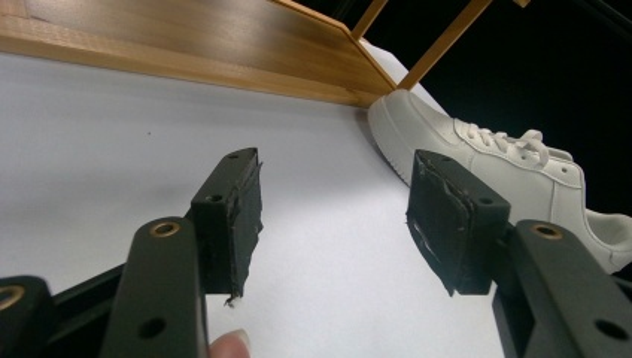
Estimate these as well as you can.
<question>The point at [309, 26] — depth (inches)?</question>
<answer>18.4 in</answer>
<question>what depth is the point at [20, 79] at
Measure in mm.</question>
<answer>161 mm</answer>
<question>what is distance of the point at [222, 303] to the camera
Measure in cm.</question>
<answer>14.7 cm</answer>
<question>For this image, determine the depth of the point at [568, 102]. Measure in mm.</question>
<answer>1021 mm</answer>
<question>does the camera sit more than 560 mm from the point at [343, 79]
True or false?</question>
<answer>False</answer>
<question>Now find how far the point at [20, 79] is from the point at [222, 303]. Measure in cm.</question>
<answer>15.1 cm</answer>
